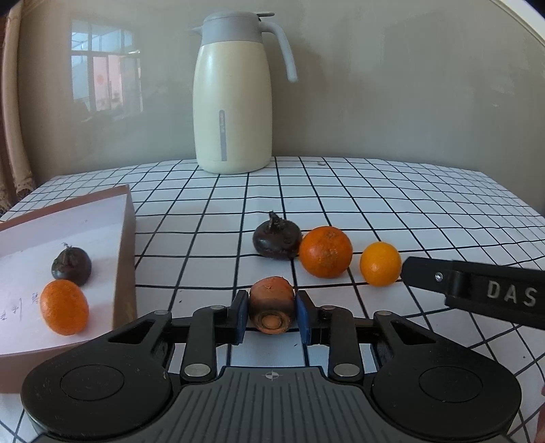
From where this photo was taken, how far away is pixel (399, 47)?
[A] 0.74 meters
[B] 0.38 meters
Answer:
[B]
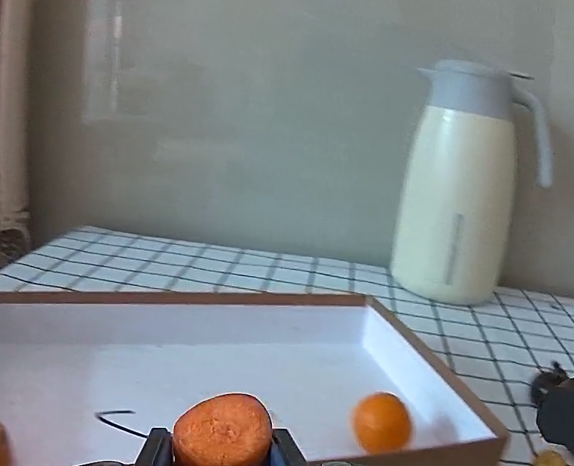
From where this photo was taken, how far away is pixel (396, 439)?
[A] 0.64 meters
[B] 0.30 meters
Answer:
[B]
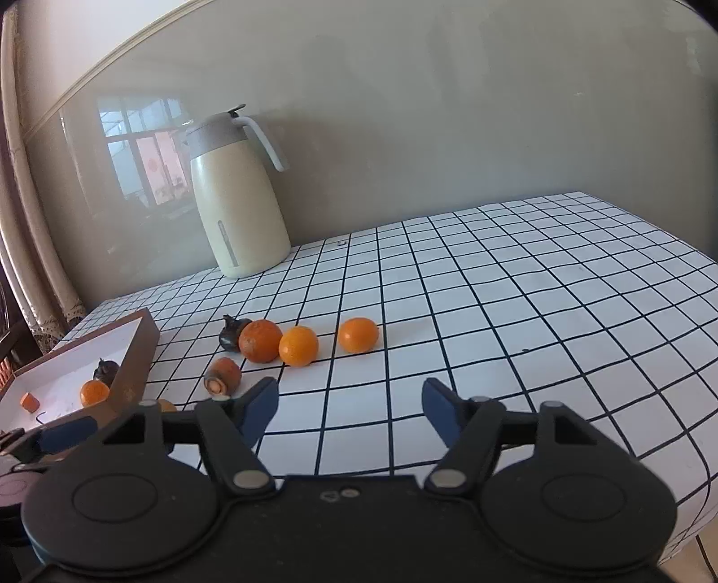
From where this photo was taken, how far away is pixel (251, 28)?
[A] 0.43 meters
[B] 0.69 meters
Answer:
[A]
